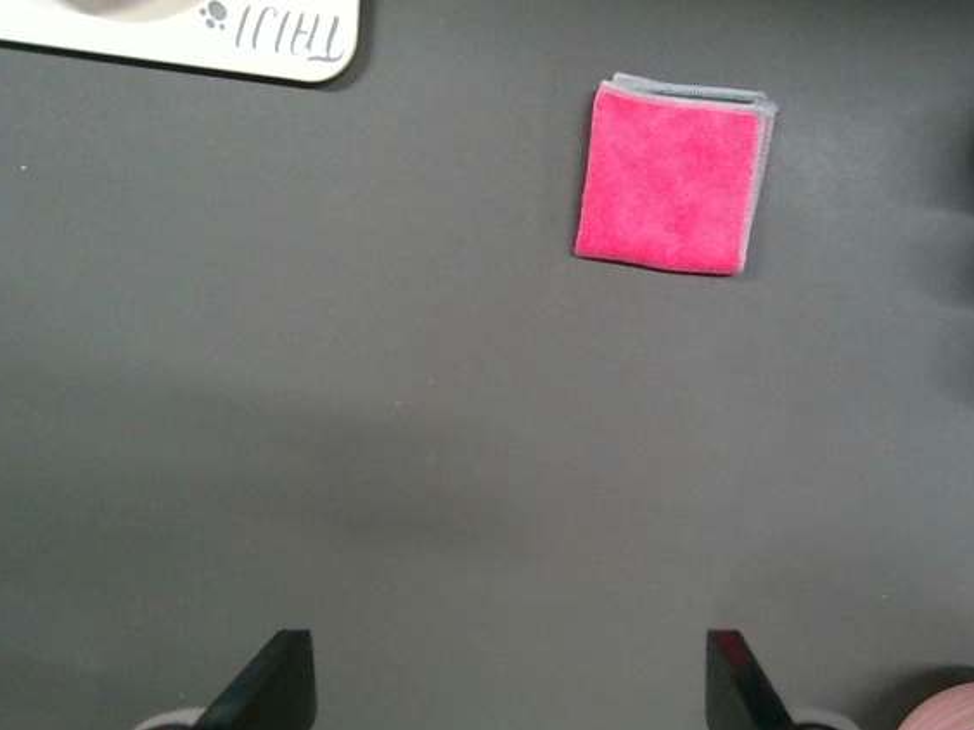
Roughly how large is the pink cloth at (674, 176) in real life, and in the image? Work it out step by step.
Physical size ~ 12.3 cm
Opposite edges: (662, 269), (686, 87)
Size in the image = sqrt((686 - 662)**2 + (269 - 87)**2) = 184 px
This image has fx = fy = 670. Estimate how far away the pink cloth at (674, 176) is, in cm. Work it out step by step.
Depth = focal length * physical size / size in the image = 670 * 12.3 / 184 = 44.8 cm
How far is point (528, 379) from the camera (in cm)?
51.4
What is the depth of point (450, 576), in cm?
55.3
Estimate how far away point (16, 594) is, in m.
0.584
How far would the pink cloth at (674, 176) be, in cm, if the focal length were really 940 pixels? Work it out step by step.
Depth = focal length * physical size / size in the image = 940 * 12.3 / 184 = 62.8 cm
